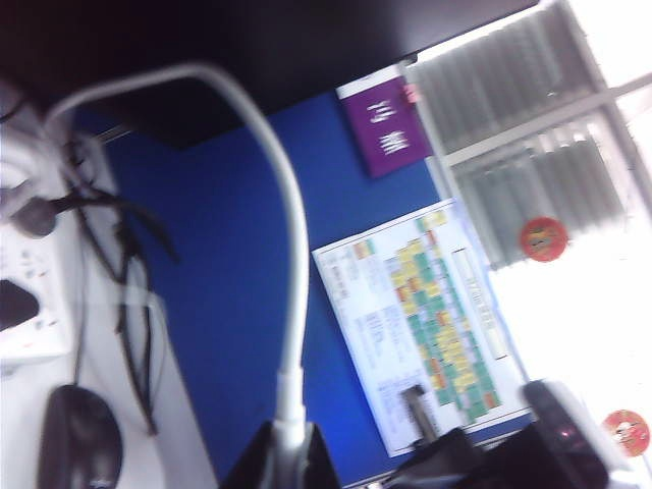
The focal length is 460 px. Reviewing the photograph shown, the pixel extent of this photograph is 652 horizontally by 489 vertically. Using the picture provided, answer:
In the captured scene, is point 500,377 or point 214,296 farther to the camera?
point 214,296

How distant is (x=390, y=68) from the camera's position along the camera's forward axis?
2.076 feet

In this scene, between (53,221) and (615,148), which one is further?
(615,148)

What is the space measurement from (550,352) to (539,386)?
5.544 ft

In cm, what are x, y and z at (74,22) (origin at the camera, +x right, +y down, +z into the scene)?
(-13.2, -11.3, 23.5)

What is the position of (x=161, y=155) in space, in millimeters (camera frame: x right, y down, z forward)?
(-258, -135, 691)

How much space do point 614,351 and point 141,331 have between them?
177.0cm

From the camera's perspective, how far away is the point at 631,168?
181.7 cm

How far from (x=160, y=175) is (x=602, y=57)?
194.3 centimetres

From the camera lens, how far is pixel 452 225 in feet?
2.025

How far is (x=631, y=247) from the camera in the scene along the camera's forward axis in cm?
178.6

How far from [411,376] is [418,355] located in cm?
3.0

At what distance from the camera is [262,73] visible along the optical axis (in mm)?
354

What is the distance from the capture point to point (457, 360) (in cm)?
60.6

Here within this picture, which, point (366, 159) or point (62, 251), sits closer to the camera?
point (62, 251)

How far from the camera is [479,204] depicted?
1.883 metres

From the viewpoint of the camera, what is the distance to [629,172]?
1817 millimetres

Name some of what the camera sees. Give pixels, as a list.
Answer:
- thin white charging cable (297,255)
